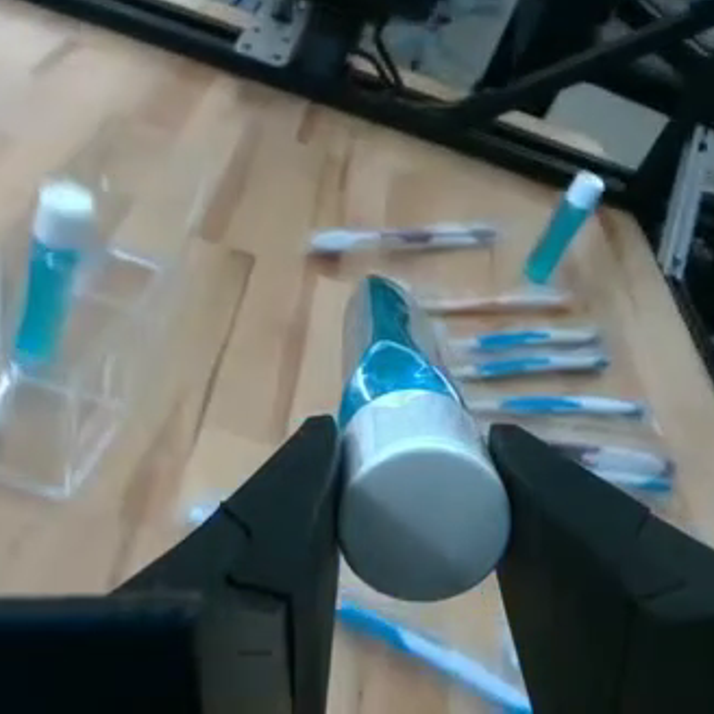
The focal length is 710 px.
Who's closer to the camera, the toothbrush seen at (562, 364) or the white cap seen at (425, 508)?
The white cap is closest.
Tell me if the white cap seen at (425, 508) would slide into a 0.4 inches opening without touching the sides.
no
